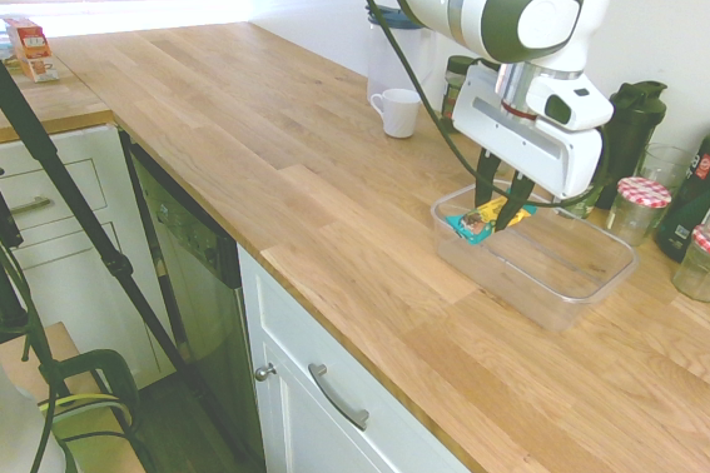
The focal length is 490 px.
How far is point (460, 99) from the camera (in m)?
0.62
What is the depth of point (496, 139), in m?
0.59
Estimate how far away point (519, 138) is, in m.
0.57
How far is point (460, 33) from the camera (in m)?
0.45
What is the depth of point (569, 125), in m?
0.50
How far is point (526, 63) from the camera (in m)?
0.50
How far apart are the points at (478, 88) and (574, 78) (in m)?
0.12
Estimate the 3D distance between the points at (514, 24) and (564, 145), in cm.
15.5
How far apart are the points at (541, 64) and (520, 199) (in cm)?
16.6
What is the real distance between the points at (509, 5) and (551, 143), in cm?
17.3
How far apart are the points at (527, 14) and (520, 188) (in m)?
0.22
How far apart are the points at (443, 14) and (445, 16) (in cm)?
0.2
